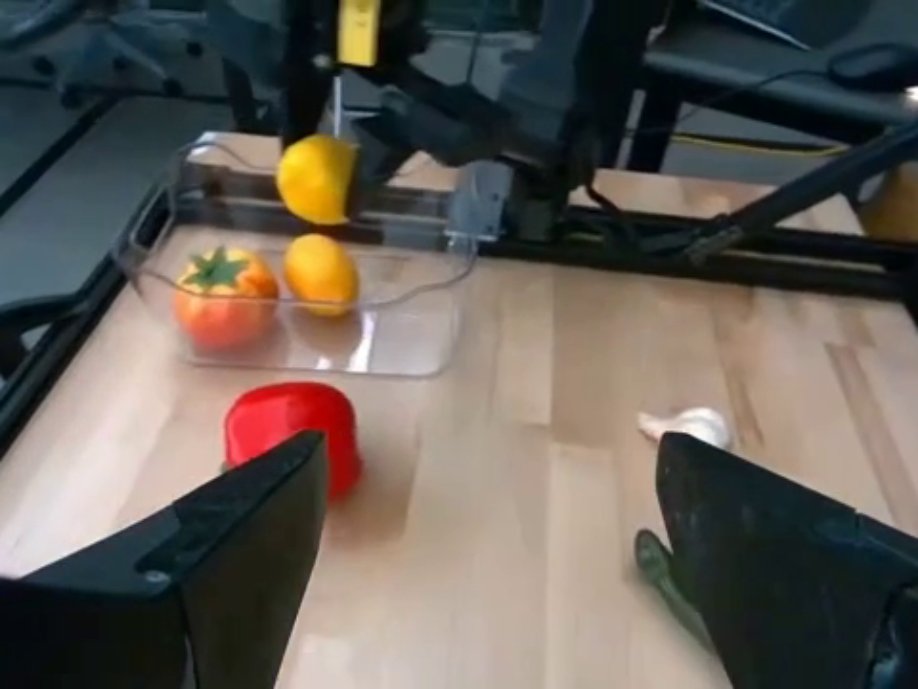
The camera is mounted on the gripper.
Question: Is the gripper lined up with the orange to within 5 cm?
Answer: No.

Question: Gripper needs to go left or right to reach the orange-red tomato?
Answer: Left.

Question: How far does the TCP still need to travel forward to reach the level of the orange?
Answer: 38.7 cm.

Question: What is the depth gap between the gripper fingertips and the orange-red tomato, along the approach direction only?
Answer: 32.8 cm.

